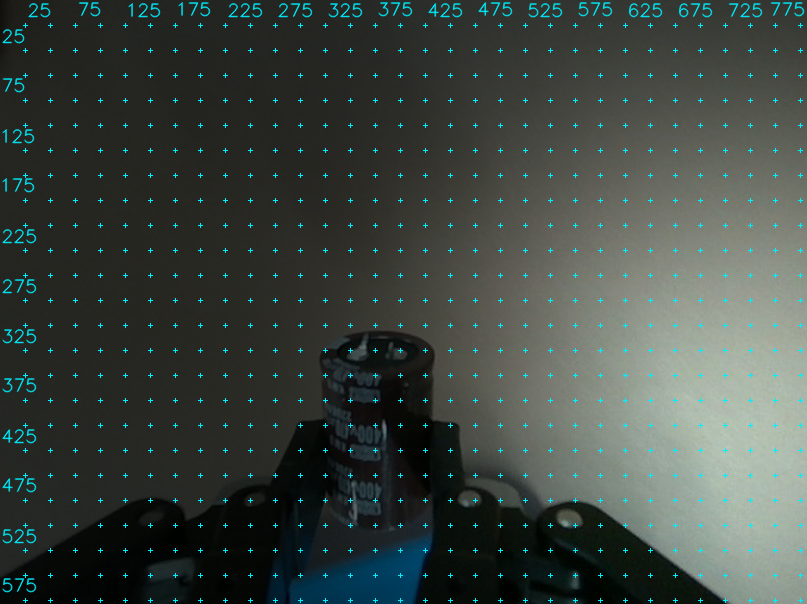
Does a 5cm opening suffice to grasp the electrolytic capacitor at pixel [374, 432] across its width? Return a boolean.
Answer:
true
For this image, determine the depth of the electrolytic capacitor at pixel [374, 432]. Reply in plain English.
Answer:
The depth is 13.6cm.
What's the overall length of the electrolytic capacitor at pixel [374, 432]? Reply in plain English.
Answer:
Probably 4.9cm.
